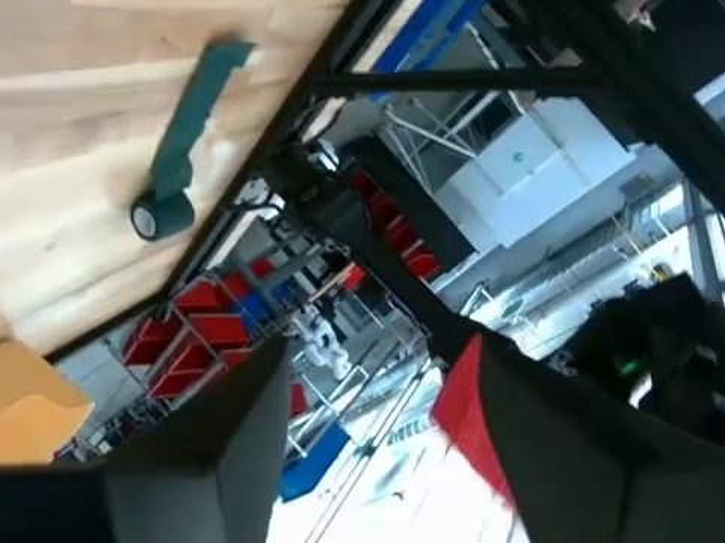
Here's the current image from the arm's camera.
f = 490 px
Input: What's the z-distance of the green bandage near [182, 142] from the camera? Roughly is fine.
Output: about 0.5 metres
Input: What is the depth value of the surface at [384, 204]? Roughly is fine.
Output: about 4.7 metres
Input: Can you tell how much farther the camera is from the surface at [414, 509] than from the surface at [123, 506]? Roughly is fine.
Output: about 4.3 metres
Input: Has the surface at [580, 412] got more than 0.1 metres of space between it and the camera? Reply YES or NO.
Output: NO
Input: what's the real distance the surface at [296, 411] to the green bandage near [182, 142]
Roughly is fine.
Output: about 3.1 metres
